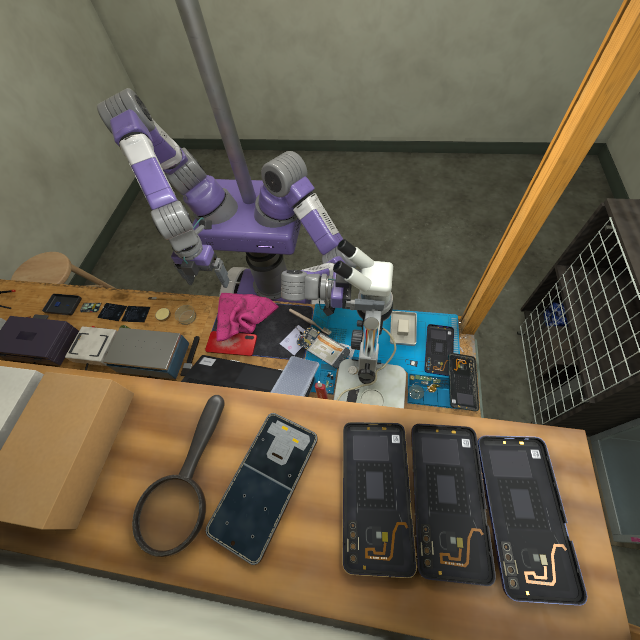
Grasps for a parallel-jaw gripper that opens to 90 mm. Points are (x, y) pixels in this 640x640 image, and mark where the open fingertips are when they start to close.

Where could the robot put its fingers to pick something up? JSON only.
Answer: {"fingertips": [[455, 565], [458, 596]]}

